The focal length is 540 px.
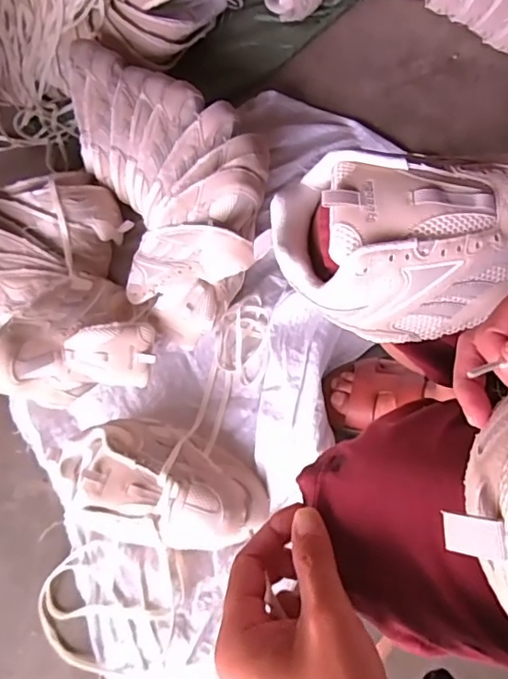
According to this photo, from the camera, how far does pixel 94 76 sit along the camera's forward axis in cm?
79.8

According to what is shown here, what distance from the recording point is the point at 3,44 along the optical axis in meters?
0.876

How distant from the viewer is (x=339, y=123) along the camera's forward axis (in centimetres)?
92.9

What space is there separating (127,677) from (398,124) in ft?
3.028

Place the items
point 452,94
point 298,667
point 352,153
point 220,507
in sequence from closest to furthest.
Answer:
1. point 298,667
2. point 352,153
3. point 220,507
4. point 452,94

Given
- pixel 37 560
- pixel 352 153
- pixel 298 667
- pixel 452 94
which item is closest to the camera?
pixel 298 667

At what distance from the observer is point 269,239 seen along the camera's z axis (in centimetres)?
40.3

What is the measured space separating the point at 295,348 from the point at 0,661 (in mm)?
538

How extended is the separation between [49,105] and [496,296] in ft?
2.985

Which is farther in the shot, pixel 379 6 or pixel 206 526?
pixel 379 6

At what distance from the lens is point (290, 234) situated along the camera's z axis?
0.383 m

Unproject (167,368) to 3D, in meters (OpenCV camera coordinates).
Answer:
(-0.125, 0.034, 0.848)

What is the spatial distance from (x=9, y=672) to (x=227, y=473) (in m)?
0.353

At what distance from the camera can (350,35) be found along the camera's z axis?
958 millimetres

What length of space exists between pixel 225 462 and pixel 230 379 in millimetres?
118

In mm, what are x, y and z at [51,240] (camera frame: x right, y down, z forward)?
(-290, -150, 799)

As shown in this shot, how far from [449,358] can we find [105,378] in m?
0.481

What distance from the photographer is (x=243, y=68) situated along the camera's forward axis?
1005mm

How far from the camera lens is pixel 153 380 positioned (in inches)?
33.14

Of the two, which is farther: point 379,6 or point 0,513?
point 379,6

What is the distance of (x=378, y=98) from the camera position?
95.4cm

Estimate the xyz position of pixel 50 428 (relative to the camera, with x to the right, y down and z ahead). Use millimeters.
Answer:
(-288, 118, 839)

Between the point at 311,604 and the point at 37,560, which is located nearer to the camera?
the point at 311,604
